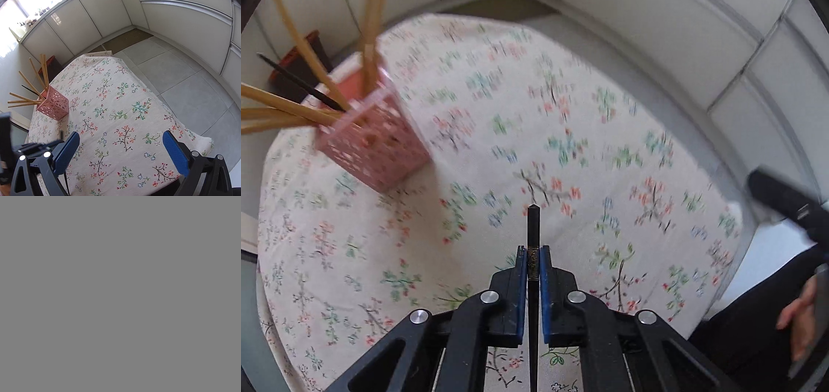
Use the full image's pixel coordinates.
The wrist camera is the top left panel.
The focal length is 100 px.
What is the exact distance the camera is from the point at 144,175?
152mm

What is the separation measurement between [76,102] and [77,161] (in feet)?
0.635

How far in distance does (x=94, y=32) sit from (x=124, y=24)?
0.370 metres

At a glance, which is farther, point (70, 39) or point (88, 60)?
point (70, 39)

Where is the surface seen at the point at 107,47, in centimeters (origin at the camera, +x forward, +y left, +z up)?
(106.2, 15.2, 57.8)

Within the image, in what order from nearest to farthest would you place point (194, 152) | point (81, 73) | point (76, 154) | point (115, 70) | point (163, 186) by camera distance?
point (194, 152), point (163, 186), point (76, 154), point (115, 70), point (81, 73)

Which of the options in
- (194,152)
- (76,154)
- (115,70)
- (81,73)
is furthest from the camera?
(81,73)

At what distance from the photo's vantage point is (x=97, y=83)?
33.9cm

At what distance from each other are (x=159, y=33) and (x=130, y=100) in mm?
776

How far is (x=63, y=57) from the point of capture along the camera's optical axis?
1058 mm

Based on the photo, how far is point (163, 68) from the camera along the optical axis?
608 mm

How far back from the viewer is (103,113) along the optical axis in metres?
0.265

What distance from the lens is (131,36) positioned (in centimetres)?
100.0

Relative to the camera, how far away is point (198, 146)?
0.148 m

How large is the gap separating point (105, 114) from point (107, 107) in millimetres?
21

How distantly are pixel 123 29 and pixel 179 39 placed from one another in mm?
796

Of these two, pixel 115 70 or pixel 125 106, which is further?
pixel 115 70

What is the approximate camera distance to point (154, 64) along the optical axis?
65.3 cm

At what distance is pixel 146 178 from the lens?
0.147 metres

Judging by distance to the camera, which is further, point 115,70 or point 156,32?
point 156,32

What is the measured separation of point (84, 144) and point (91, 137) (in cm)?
2.8

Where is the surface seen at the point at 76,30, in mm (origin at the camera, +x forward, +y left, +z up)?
(885, 486, 743)

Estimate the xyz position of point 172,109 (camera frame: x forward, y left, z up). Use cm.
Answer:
(45.6, -25.3, -5.5)
